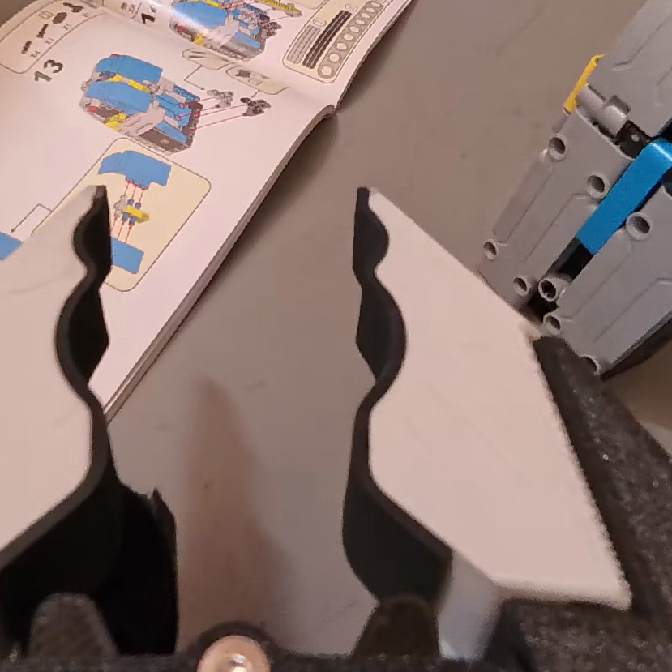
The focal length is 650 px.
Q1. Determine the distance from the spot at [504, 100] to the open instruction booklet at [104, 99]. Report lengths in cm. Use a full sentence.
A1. The estimated distance from the open instruction booklet at [104, 99] to the spot at [504, 100] is 18.0 centimetres.

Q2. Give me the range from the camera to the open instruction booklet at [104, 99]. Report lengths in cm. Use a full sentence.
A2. The distance between the lens and the open instruction booklet at [104, 99] is 22.4 centimetres.

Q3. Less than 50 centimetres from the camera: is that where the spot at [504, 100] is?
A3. yep

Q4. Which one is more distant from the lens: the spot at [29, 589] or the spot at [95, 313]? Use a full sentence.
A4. Of the spot at [29, 589] and the spot at [95, 313], the one farther from the camera is the spot at [95, 313].

